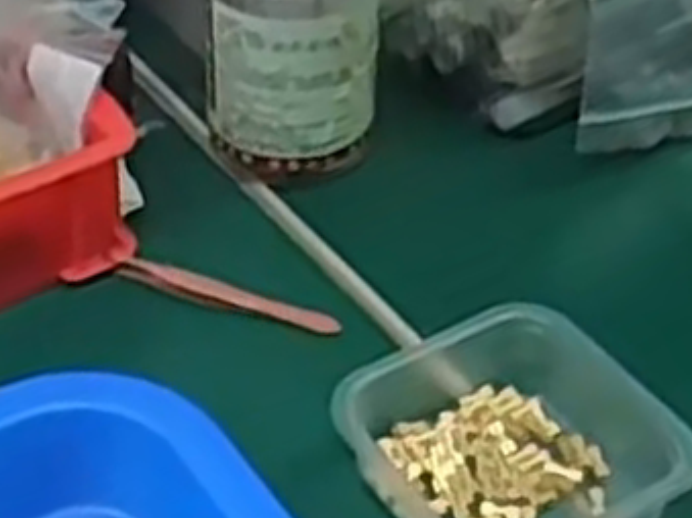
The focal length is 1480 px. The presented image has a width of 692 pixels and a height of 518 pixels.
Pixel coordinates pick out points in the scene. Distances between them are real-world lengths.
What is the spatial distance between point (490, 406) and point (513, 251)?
0.413 feet

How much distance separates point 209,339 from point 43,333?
57 millimetres

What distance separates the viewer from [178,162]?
555 millimetres

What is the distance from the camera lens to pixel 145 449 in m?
0.405

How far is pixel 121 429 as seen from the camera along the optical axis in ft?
1.335

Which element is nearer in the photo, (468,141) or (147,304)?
(147,304)

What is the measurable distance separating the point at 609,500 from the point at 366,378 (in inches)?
3.03

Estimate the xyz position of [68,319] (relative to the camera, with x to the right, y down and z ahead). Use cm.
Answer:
(-9.4, 2.0, 49.7)

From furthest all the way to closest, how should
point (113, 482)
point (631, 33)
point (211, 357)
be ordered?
point (631, 33) → point (211, 357) → point (113, 482)

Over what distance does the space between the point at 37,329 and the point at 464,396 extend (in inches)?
5.75

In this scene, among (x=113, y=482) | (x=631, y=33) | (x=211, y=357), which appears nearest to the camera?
(x=113, y=482)

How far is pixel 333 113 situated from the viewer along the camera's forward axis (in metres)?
0.529

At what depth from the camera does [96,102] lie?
0.491 meters

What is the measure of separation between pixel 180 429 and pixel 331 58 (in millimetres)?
165

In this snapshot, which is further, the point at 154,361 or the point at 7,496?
the point at 154,361

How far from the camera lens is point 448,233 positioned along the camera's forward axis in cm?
56.8

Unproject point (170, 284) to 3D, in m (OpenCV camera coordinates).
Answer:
(-0.059, 0.009, 0.497)

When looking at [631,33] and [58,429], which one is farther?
[631,33]

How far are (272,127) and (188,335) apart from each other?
8.3cm

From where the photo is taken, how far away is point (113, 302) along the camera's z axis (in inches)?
19.63

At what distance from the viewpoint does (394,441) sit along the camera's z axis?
0.442 m

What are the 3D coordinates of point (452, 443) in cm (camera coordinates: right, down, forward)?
(3.1, 5.4, 44.2)

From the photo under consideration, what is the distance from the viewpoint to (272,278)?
20.15 inches
